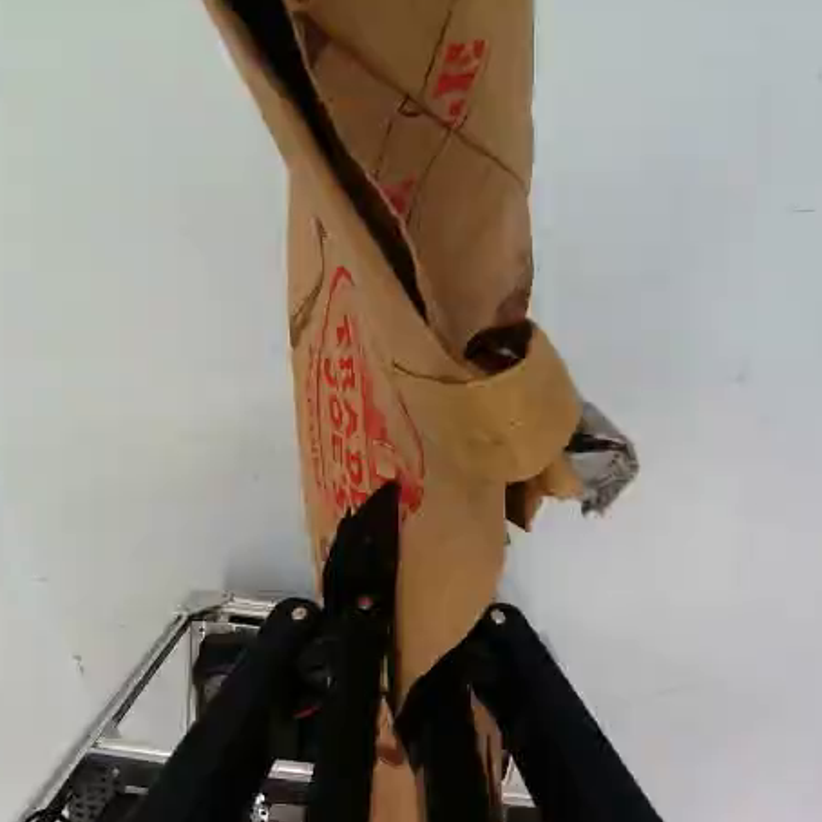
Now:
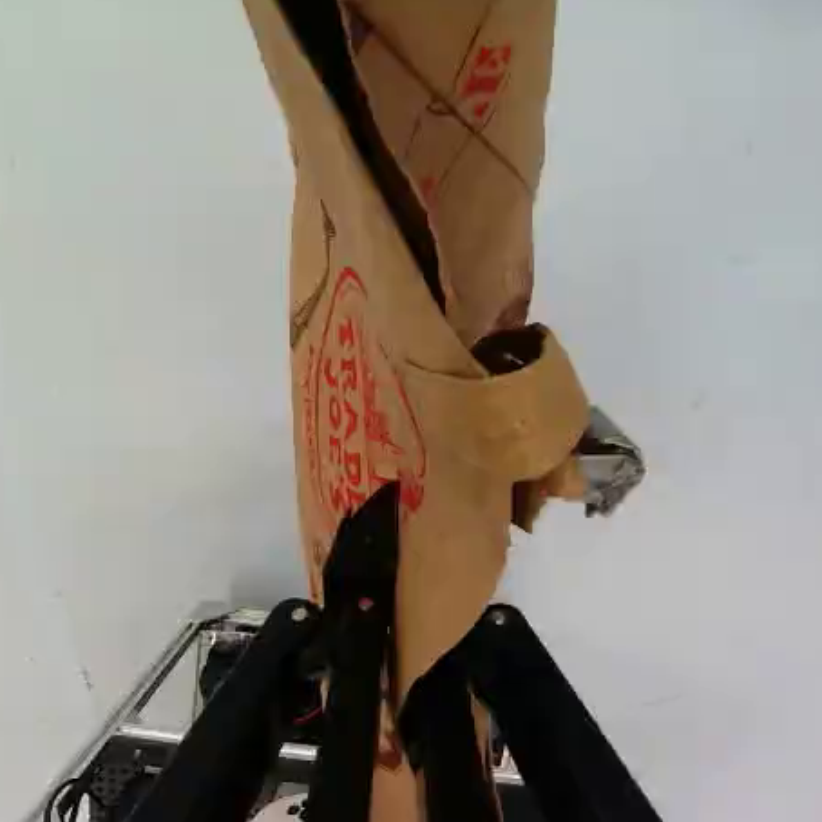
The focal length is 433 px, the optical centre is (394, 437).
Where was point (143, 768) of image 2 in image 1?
[124, 788]
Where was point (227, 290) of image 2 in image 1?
[204, 249]
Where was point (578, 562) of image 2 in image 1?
[592, 547]
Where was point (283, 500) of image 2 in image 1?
[275, 483]
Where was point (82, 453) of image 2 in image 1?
[54, 434]
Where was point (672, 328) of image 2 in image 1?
[709, 292]
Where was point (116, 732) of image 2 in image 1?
[92, 749]
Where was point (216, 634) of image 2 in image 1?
[207, 626]
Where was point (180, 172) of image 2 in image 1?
[144, 109]
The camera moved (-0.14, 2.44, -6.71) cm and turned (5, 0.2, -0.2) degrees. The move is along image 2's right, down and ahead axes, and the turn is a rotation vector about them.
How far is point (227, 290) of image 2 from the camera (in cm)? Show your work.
Match in image 1: (204, 249)
Lens distortion: small
Corrected for the turn = (204, 249) rotated by (-5, -0.2, 0.2) degrees = (209, 291)
Parallax in x = 209 - 227 = -18 px
Pixels from centre = 209 - 394 = -185 px
Depth = (focal length × move right - pixels from centre × move ahead) / parallax = (433 × (-0.14) - (-185) × (-6.71)) / (-18) = (-60.62 - 1241.35) / (-18) = -1301.97 / (-18) = 72.3 cm
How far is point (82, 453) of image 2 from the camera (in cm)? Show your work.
Match in image 1: (54, 434)
Lens distortion: small
Corrected for the turn = (54, 434) rotated by (-5, -0.2, 0.2) degrees = (50, 471)
Parallax in x = 50 - 82 = -32 px
Pixels from centre = 50 - 394 = -344 px
Depth = (focal length × move right - pixels from centre × move ahead) / parallax = (433 × (-0.14) - (-344) × (-6.71)) / (-32) = (-60.62 - 2308.24) / (-32) = -2368.86 / (-32) = 74.0 cm
